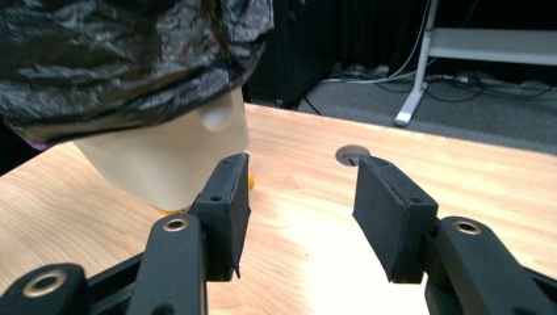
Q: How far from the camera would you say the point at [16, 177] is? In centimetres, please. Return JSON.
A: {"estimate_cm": 49.7}
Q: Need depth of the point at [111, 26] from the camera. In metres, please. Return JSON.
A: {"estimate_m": 0.164}
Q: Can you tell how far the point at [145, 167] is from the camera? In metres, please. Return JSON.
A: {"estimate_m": 0.243}
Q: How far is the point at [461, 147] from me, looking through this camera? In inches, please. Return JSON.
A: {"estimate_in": 15.5}
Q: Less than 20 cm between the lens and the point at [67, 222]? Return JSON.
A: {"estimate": false}
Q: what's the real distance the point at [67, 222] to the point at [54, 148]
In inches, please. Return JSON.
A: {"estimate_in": 9.8}
